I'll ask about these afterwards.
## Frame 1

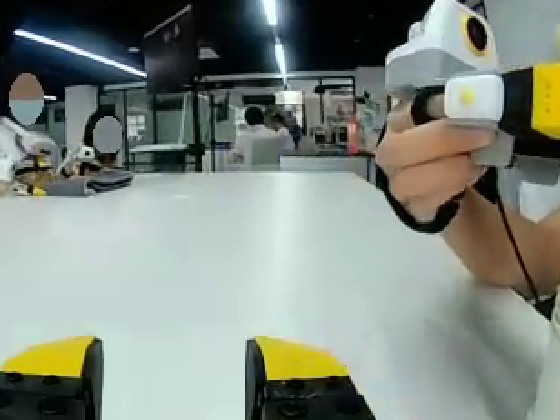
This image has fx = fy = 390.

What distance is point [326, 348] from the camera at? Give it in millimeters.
305
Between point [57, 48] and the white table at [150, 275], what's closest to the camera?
white table at [150, 275]
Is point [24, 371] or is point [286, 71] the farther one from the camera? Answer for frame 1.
point [286, 71]
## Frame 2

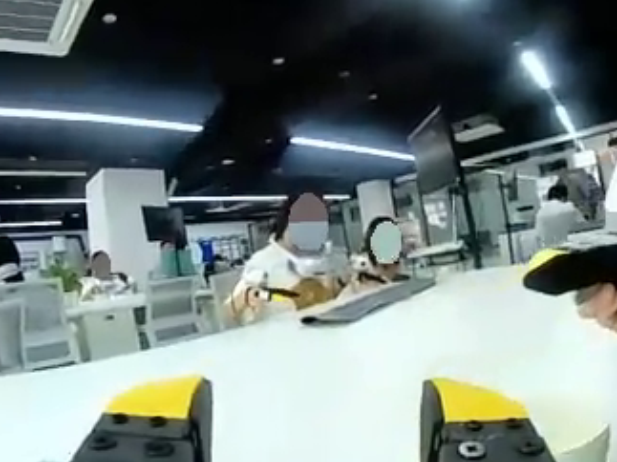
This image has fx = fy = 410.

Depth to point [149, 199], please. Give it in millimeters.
6065
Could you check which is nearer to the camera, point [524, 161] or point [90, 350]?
point [90, 350]
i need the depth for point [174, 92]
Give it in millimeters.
3774
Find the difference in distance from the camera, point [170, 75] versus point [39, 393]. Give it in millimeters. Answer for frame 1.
1710
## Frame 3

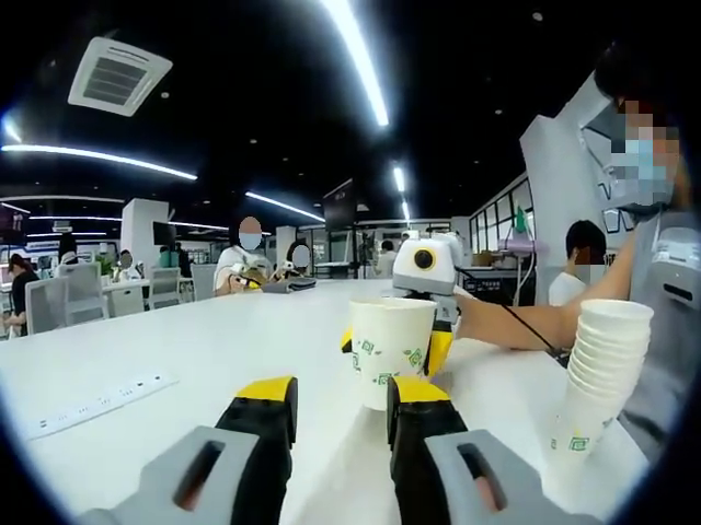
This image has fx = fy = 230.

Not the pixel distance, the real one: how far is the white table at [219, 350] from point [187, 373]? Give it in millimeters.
112
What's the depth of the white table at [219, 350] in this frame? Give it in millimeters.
387
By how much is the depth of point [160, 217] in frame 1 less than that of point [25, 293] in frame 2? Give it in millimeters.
1129
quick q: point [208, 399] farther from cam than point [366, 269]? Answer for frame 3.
no
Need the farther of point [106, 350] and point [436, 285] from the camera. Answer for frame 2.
point [106, 350]
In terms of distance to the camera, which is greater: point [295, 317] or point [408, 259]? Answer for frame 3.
point [295, 317]
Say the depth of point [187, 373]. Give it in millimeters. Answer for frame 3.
275
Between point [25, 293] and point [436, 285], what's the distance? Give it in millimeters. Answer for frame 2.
2198
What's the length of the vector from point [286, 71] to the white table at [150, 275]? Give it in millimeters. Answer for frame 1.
5680
